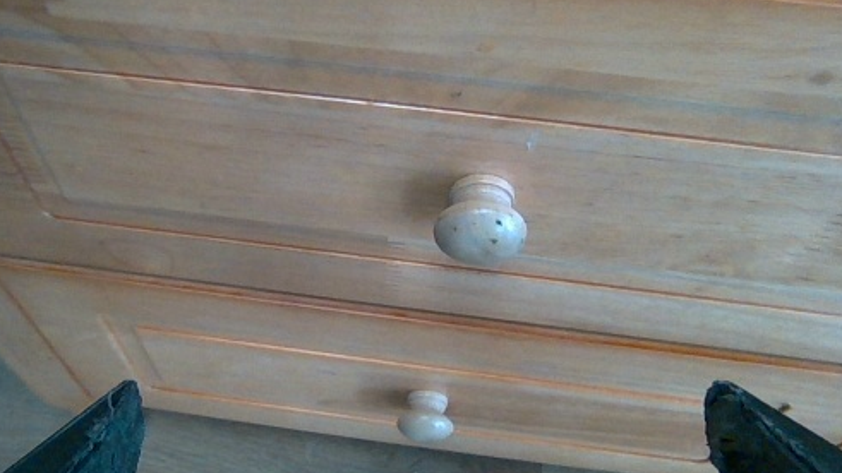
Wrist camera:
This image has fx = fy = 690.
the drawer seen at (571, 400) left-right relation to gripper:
Right.
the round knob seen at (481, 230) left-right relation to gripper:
Right.
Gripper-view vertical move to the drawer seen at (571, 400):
Down.
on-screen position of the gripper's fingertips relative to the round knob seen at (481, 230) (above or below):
Below.
